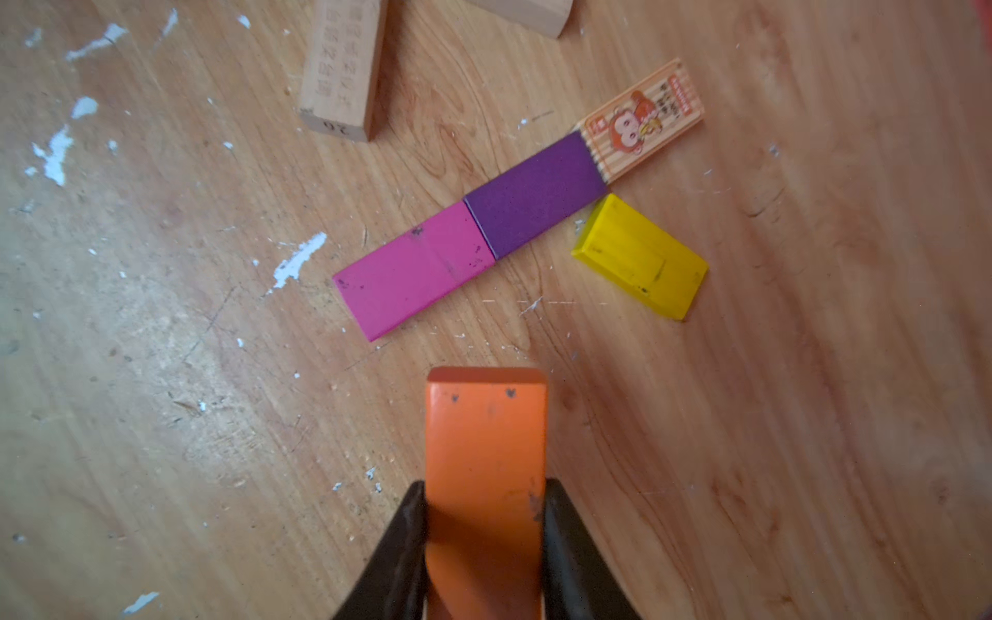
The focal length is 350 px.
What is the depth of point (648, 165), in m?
0.178
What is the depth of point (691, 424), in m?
0.185
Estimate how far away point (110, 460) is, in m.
0.137
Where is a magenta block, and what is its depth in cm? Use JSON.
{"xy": [414, 272], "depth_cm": 14.2}
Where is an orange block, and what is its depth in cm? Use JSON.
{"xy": [485, 429], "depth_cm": 8.0}
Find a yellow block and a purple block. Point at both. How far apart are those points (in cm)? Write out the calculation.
Yellow block: pixel (642, 258), depth ≈ 16.2 cm
Purple block: pixel (534, 202), depth ≈ 15.2 cm
Offset across the image ≈ 5.6 cm
Depth offset = 16.2 - 15.2 = 1.0 cm
Straight-line distance = √(offset across the image² + depth offset²) = √(5.6² + 1.0²) = 5.7 cm
